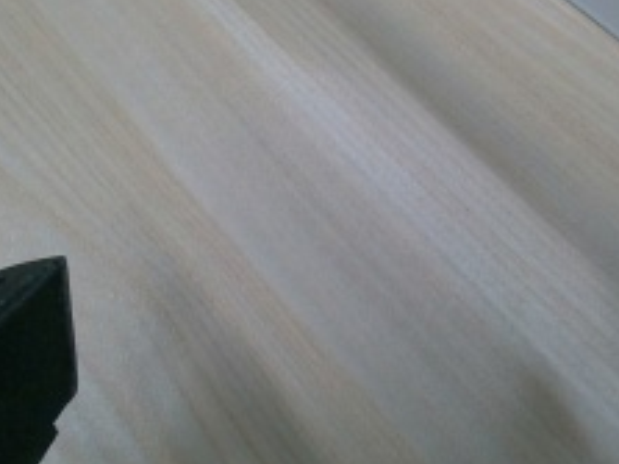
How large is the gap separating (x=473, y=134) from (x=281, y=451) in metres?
0.080

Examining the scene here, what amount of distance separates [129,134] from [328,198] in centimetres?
5.0

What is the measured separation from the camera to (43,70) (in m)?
0.148

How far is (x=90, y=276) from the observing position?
5.06 inches

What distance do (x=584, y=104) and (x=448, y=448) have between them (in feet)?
0.274

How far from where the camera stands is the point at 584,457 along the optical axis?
112mm

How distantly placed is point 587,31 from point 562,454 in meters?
0.098

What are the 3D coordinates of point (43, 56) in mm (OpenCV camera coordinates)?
(-67, -44, 150)

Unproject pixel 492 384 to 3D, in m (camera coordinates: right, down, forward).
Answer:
(0.035, 0.030, 0.117)

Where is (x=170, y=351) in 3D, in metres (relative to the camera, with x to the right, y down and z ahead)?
(-0.028, 0.024, 0.122)

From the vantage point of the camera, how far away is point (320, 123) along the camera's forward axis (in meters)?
0.140

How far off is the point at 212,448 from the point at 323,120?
0.075m

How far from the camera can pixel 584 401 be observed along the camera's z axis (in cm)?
11.5

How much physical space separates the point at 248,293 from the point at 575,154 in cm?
7.9

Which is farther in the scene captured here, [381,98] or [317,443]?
[381,98]

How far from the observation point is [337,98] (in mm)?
142

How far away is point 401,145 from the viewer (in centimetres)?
13.7

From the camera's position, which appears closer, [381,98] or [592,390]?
[592,390]

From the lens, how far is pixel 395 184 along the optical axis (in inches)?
5.26

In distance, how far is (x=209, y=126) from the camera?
0.141m

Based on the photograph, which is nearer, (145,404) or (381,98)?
(145,404)
